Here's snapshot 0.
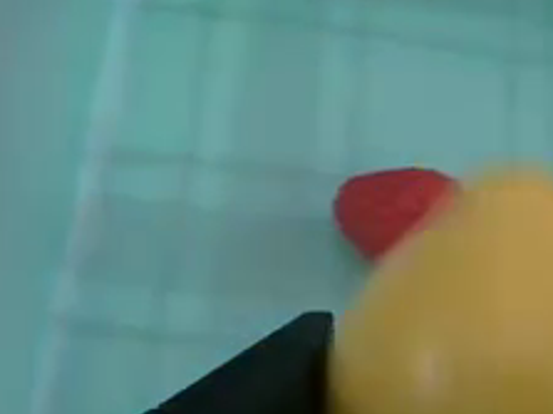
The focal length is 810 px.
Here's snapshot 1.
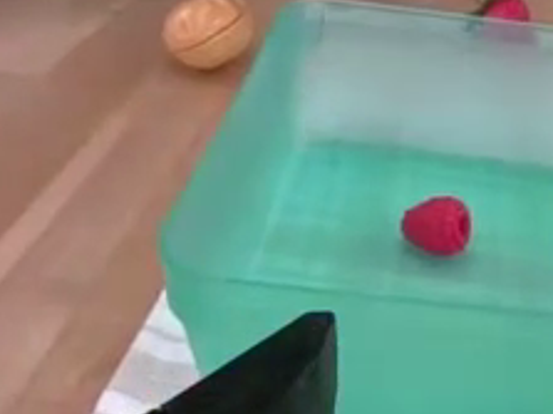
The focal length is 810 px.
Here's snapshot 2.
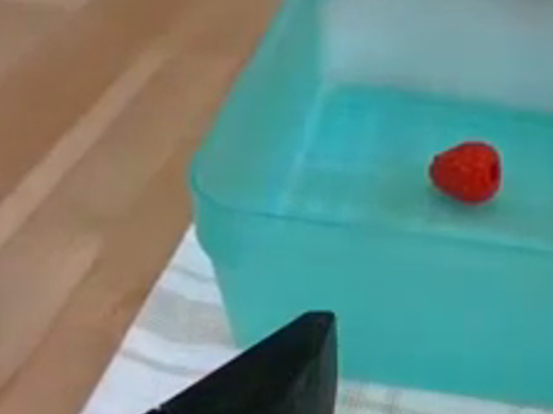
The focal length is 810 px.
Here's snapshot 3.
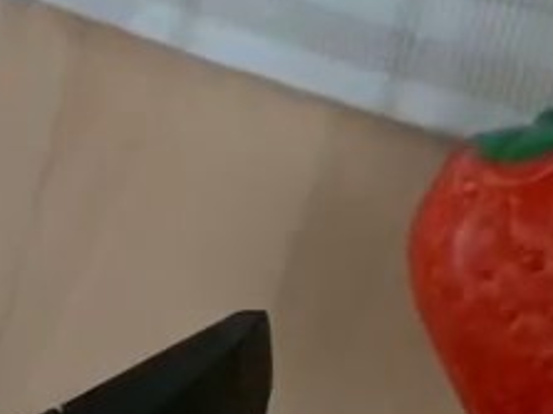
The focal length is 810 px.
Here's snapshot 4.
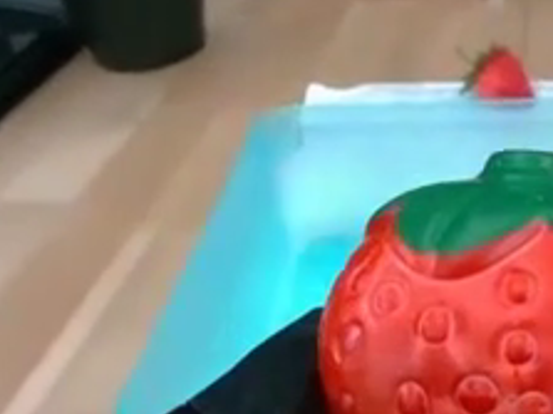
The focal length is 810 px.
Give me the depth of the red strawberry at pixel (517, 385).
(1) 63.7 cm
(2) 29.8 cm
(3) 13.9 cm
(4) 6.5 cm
4
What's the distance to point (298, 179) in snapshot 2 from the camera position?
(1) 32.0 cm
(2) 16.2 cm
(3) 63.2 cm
1
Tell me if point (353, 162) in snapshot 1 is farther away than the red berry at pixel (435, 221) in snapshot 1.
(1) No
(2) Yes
2
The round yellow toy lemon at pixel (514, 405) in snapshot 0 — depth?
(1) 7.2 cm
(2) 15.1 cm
1
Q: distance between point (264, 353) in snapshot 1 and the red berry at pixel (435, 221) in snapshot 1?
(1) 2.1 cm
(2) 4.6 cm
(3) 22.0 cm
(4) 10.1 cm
3
